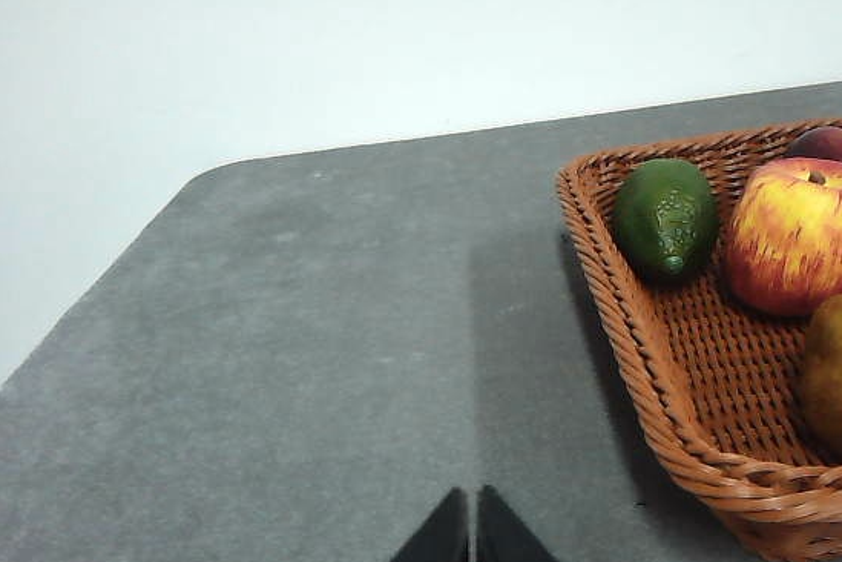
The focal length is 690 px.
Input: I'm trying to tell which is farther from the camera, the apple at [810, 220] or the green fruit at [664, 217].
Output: green fruit
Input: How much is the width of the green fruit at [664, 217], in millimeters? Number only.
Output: 53
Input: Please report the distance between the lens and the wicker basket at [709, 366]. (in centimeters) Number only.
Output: 31.9
